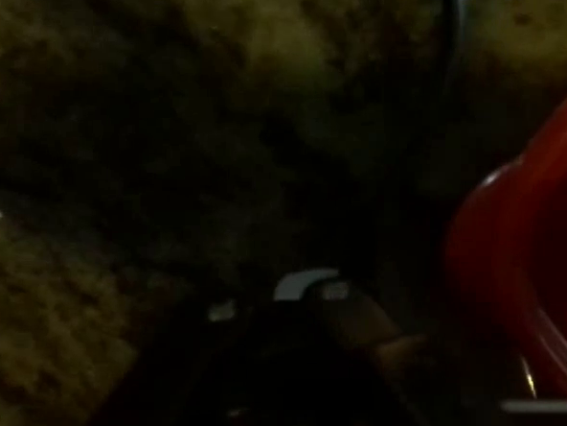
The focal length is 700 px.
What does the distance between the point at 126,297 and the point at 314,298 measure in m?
0.078

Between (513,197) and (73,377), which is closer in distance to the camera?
(513,197)

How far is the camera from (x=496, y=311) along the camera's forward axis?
16.7 centimetres

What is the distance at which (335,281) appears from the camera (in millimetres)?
126

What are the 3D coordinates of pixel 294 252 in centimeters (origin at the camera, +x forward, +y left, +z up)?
(17.8, -0.3, -1.0)

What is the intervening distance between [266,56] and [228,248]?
0.050 metres

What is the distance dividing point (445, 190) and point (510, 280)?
0.086ft

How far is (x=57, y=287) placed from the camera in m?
0.186

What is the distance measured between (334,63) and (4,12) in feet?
0.228

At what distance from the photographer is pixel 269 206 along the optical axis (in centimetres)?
17.2

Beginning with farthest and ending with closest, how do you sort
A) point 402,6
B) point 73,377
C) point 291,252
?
point 73,377, point 291,252, point 402,6

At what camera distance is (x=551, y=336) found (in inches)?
6.53

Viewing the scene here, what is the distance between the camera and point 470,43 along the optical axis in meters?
0.149

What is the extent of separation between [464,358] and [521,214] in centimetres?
5.1

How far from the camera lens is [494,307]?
167 mm

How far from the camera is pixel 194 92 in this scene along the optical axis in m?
0.159

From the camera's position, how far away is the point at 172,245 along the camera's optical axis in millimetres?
178

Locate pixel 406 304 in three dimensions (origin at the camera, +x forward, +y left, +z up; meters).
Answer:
(0.183, -0.032, -0.024)

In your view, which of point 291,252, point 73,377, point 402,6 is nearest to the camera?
point 402,6

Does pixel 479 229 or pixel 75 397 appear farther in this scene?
pixel 75 397

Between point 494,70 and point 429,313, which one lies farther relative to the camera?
point 429,313

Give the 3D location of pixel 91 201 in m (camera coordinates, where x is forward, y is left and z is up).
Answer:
(0.174, 0.045, 0.003)

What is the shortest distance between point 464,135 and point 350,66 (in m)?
0.031
